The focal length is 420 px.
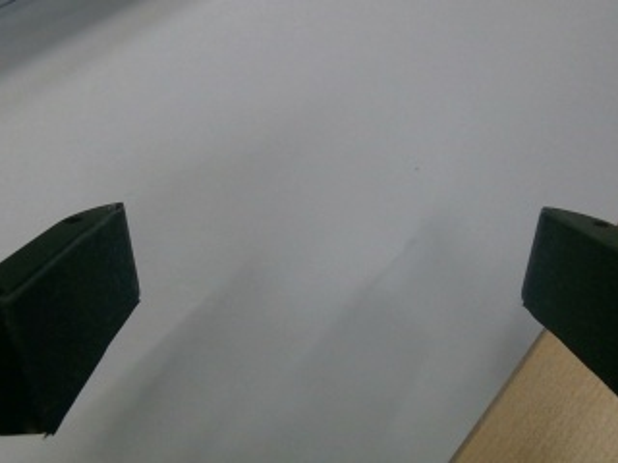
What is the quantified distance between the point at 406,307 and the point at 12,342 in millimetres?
100

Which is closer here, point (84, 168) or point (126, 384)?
point (126, 384)

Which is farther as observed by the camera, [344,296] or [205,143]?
[205,143]

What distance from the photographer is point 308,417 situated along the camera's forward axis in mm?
112

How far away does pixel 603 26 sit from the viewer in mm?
192

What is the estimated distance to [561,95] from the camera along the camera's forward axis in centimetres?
17.3

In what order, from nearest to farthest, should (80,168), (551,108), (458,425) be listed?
(458,425), (80,168), (551,108)

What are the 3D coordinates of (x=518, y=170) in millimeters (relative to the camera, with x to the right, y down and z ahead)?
(77, -22, 155)

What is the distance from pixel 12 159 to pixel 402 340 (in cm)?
14.7

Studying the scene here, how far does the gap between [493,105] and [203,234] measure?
125 millimetres

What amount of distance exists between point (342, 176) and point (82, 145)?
0.10 m

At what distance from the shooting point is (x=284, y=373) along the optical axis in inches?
4.60

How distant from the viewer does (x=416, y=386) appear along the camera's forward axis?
0.383 ft

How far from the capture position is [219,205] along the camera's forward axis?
14.2cm

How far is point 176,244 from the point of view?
5.26 inches

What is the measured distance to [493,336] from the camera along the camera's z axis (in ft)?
0.41

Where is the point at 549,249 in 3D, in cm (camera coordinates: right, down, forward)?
(5.0, 0.4, 8.8)
